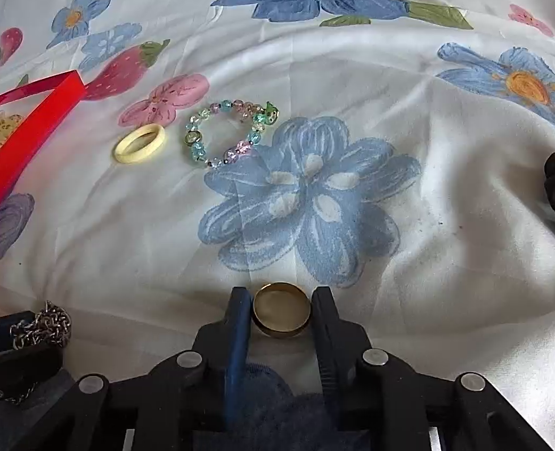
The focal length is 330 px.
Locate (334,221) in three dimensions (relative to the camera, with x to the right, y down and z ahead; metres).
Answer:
(0.025, -0.002, 0.146)

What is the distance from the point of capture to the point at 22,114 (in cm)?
27.5

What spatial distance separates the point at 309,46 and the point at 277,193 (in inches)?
6.48

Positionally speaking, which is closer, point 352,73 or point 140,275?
point 140,275

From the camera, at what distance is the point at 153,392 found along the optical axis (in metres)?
0.065

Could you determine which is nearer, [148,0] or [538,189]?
[538,189]

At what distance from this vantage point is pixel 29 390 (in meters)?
0.100

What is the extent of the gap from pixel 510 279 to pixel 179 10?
49.1cm

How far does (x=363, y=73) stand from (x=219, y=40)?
0.556 feet

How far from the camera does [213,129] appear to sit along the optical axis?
206mm

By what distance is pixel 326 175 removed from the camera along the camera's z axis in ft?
0.542

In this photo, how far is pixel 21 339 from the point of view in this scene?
0.114 meters

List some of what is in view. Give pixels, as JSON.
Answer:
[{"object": "gold ring", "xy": [280, 309]}]

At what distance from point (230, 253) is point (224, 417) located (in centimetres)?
8.3

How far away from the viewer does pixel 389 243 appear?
0.435 ft

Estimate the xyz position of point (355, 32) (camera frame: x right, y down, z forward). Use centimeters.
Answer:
(7.1, -17.4, 25.5)

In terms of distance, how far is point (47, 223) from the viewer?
0.555 feet

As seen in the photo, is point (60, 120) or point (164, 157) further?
point (60, 120)
